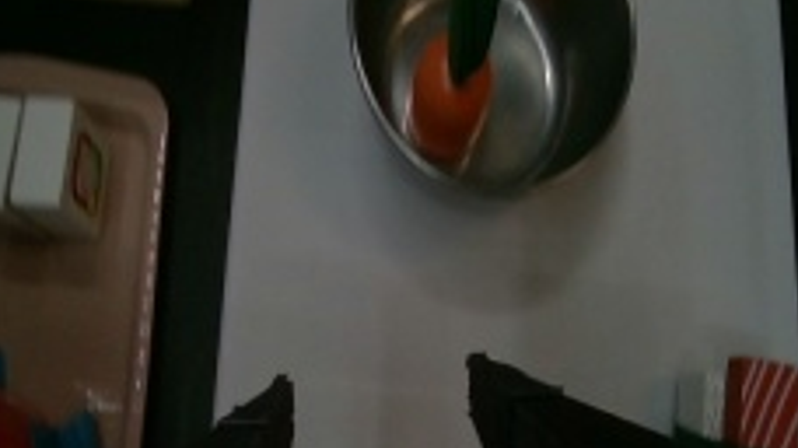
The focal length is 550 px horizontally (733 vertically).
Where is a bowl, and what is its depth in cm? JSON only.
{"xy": [561, 54], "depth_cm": 26.4}
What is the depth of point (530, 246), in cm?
26.6
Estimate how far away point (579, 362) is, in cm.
25.9
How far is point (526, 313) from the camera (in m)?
0.262
